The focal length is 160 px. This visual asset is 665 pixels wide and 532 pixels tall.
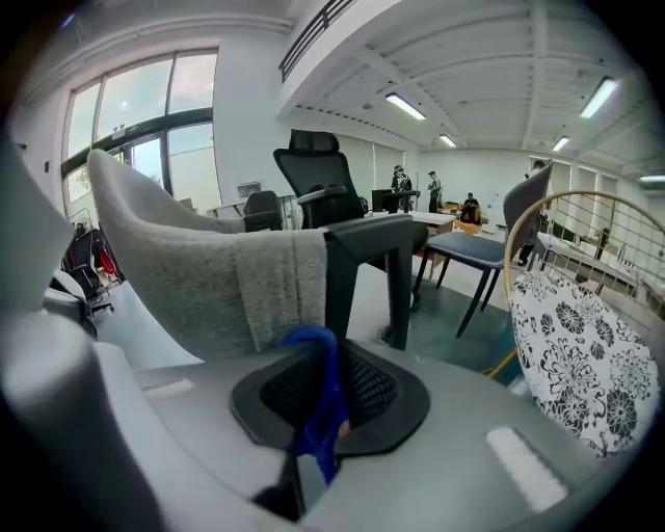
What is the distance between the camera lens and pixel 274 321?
3.71 inches

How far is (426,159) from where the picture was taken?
14.136 feet

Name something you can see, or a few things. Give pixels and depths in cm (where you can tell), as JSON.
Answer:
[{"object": "blue cloth", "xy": [318, 427]}, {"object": "floral cushion", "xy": [592, 364]}, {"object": "black office chair", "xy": [318, 183], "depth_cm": 85.2}]

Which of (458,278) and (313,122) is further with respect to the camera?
(313,122)

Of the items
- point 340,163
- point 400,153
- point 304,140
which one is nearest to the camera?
point 304,140

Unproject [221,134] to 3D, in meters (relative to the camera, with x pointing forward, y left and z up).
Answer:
(1.850, 1.948, 2.204)

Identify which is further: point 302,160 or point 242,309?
point 302,160

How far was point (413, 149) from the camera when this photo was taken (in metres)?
4.466

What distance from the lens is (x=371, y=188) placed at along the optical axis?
4.199 metres

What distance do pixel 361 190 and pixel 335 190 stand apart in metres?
4.042

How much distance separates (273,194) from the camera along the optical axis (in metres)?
1.603

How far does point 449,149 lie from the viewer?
3564 millimetres

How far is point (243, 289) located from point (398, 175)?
369.8 cm

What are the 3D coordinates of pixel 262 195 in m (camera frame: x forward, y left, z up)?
(1.531, 0.804, 0.742)

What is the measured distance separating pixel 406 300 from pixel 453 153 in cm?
590.3

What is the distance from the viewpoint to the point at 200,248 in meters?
0.070

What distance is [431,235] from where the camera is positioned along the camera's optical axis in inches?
38.47

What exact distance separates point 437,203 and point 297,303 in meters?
5.765
